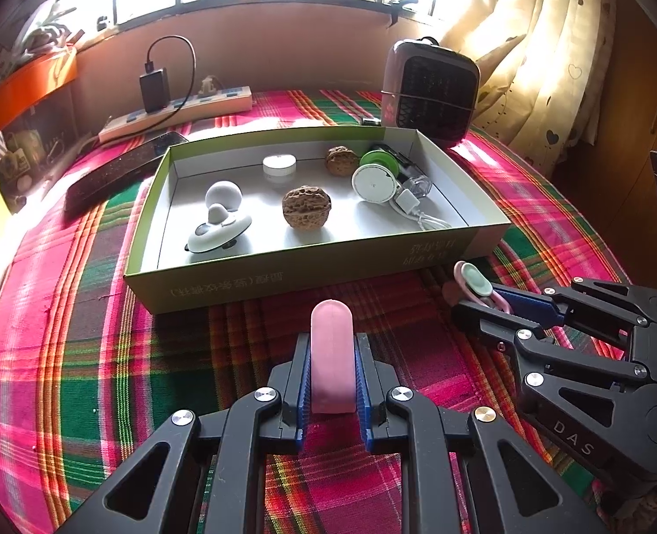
straight-line distance point (174, 107) to point (407, 144) (cm) ... 33
point (178, 80) vs point (407, 144) farther ... point (178, 80)
point (493, 153) to point (516, 237) depth separation (cm) ... 14
camera depth of point (498, 105) (cm) ... 56
point (174, 107) distance to camera (cm) ... 31
point-to-point distance point (516, 237)–point (498, 105) (cm) ... 64
range to point (261, 316) (cm) ... 14
d(point (261, 316), point (178, 80)) (cm) ... 53
